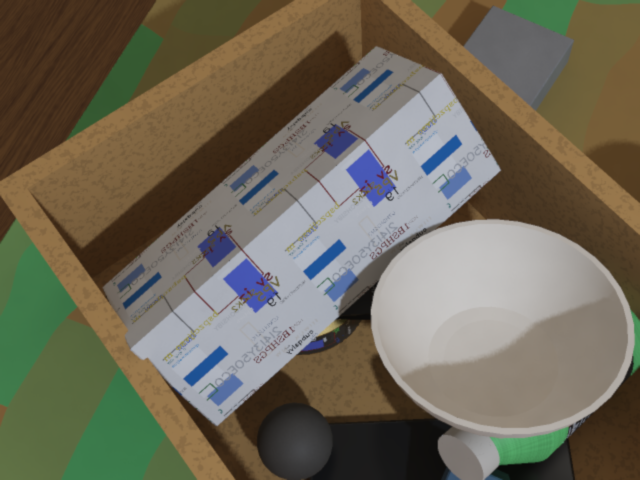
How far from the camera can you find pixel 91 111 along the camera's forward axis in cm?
66.0

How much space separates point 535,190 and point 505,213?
0.169 ft

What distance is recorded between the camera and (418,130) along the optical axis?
450 mm

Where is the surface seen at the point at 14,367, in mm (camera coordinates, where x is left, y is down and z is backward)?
(195, 81, -568)

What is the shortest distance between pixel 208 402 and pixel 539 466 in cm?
19.4

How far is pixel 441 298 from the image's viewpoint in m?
0.48

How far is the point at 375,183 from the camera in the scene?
45.2cm

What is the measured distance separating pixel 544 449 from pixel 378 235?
0.14 m

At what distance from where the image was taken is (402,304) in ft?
1.52

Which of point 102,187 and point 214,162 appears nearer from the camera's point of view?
point 102,187

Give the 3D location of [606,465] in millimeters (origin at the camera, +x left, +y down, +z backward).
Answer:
(-165, 130, -514)

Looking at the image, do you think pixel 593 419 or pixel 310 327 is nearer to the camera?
pixel 310 327

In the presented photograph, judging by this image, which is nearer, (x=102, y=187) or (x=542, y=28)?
(x=102, y=187)

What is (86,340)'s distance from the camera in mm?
574

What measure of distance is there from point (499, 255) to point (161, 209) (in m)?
0.23

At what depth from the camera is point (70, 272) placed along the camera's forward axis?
1.514 feet

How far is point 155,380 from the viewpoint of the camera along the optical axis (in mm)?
431

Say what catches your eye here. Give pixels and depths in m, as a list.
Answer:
- ball (294, 441): 0.482 m
- bowl (502, 328): 0.474 m
